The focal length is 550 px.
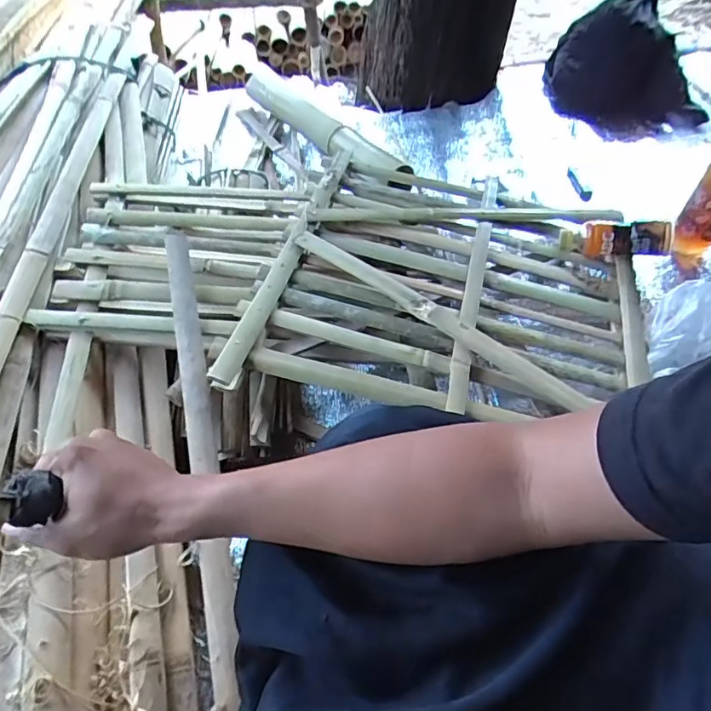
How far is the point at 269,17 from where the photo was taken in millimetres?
2405

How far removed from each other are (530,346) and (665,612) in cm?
37.5

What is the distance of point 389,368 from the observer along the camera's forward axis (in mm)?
699

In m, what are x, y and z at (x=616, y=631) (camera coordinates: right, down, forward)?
(0.164, 0.173, 0.343)

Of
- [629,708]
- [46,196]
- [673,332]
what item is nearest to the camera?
[629,708]

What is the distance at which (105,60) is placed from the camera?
3.222 ft

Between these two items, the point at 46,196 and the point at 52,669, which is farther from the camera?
the point at 46,196

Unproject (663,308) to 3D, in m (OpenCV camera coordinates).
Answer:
(0.404, -0.061, 0.715)

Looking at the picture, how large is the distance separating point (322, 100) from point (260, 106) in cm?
12.8

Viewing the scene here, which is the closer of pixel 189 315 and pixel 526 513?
pixel 526 513

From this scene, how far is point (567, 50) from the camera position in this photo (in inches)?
43.28

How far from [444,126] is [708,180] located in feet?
1.506

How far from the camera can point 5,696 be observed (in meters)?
0.425

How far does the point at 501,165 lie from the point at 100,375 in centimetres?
73.6

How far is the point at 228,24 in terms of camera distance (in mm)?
2446

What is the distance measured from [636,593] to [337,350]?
404 mm

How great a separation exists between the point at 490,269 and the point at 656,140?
59.0 cm

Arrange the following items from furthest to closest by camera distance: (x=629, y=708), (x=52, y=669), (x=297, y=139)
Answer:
(x=297, y=139) → (x=52, y=669) → (x=629, y=708)

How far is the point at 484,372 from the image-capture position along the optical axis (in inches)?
25.04

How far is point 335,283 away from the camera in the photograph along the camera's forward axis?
69.3cm

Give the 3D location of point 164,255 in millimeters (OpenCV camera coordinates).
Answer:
(-243, -128, 696)

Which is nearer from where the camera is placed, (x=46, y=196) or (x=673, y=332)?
(x=673, y=332)

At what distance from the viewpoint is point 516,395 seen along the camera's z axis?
63.9cm
